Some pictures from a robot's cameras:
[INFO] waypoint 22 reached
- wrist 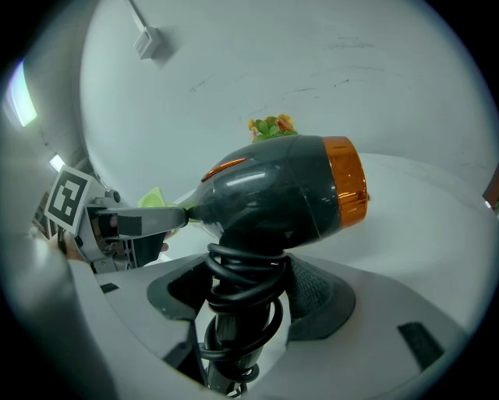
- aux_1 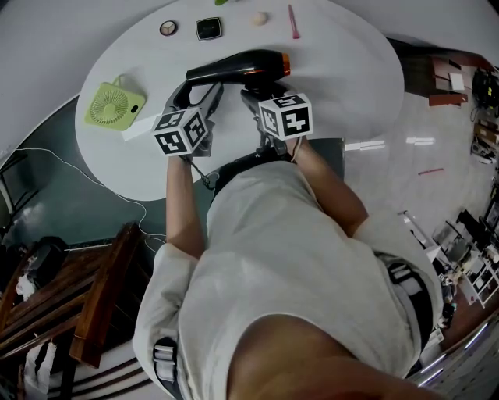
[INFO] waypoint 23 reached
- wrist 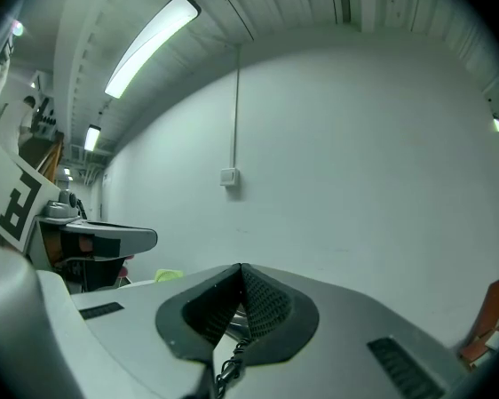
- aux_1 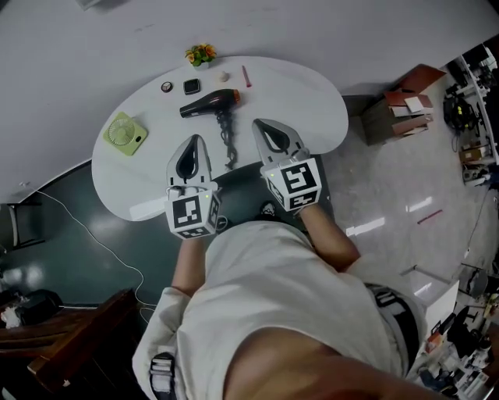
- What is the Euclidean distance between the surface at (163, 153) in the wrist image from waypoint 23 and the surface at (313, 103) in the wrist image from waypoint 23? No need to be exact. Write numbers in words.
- one hundred sixteen centimetres
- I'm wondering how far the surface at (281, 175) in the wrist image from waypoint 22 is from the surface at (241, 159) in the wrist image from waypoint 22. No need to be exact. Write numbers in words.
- four centimetres
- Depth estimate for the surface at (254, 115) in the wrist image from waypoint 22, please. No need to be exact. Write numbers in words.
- twenty-eight centimetres
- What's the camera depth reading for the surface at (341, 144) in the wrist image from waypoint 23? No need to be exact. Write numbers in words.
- forty-eight centimetres
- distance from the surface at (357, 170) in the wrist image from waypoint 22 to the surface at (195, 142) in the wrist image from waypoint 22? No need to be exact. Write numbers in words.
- forty-seven centimetres
